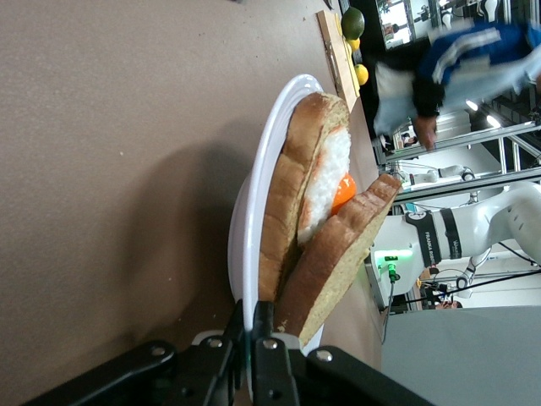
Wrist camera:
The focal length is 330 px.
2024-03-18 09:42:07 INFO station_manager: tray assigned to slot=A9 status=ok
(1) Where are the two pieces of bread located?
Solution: The two pieces of bread are on a white plate.
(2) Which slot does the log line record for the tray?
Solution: Slot A9
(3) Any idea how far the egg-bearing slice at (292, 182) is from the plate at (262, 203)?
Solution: About 2.6 centimetres
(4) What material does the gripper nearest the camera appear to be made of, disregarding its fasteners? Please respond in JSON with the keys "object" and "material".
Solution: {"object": "gripper", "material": "black plastic or coated metal"}
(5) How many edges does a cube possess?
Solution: Twelve edges
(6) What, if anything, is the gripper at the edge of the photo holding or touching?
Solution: The gripper is holding the rim of the white dish.
